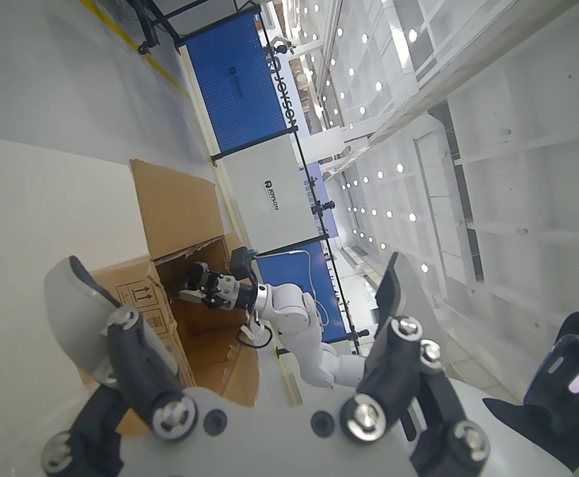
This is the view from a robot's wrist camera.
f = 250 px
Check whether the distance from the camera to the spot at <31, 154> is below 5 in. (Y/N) N
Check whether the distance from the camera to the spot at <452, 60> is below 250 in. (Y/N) Y
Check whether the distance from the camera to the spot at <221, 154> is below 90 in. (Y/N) N
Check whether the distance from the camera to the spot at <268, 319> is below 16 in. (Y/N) N
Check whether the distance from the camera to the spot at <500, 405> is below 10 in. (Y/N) N
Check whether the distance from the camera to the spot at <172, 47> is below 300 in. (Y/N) Y
